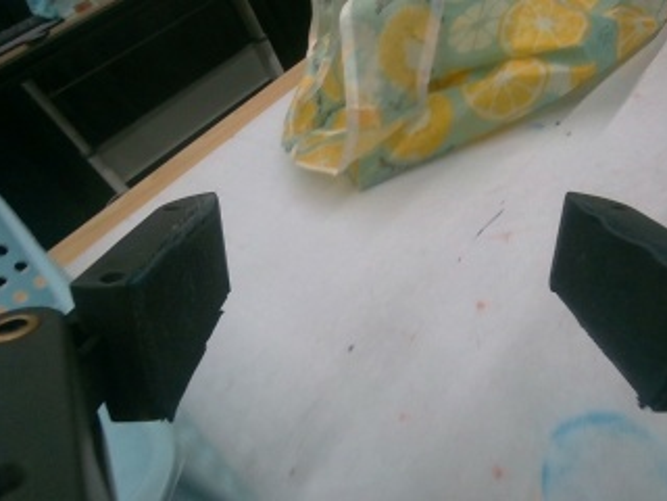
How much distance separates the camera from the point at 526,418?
0.160 metres

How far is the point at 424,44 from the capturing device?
256 mm

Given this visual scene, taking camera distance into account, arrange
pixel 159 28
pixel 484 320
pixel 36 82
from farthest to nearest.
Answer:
pixel 159 28, pixel 36 82, pixel 484 320

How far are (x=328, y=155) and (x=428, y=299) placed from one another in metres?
0.130

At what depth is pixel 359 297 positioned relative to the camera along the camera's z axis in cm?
23.4

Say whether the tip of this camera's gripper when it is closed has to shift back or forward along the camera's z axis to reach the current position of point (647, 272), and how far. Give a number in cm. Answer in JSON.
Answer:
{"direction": "back", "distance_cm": 3.2}

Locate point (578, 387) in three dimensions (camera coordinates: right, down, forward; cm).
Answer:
(9.0, 5.0, 16.0)

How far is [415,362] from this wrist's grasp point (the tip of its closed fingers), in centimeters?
10.5

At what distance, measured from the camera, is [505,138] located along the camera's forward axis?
275 millimetres

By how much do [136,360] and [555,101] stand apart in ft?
0.961

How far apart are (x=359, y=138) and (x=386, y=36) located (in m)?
0.058

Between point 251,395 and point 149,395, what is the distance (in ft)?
0.484

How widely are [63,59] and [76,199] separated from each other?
738mm

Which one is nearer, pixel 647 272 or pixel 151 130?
pixel 647 272

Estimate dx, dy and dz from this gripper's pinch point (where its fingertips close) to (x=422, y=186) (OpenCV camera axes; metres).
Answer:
(0.042, -0.035, 0.168)

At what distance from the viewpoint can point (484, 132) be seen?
27.6 cm

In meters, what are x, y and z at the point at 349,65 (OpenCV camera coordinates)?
(0.009, -0.105, 0.257)

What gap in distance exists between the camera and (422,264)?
0.762ft

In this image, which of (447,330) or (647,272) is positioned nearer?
(647,272)

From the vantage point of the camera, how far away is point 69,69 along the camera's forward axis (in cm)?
143.6

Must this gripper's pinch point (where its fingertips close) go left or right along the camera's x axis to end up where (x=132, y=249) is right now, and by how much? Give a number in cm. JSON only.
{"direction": "left", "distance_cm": 4.8}

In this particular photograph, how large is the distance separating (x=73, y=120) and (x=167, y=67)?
361mm

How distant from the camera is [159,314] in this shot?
7.8 cm

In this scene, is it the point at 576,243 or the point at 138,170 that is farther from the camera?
the point at 138,170

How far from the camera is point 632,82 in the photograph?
26.6 centimetres

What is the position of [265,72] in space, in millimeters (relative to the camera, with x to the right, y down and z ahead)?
(-267, -713, 1833)

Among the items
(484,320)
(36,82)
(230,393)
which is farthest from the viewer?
(36,82)
